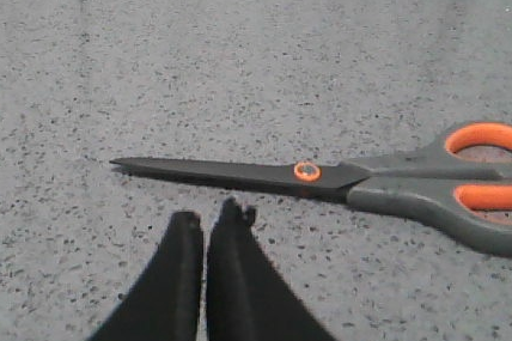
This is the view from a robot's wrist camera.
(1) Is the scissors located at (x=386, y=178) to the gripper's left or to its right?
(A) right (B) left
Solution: (A) right
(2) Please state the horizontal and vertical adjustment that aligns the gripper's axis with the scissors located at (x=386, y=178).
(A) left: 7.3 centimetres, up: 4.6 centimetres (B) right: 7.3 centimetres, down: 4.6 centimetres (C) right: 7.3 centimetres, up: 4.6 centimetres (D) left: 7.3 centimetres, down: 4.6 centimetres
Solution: (B) right: 7.3 centimetres, down: 4.6 centimetres
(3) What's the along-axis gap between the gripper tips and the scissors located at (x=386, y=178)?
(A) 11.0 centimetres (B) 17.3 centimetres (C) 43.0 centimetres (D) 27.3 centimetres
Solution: (A) 11.0 centimetres
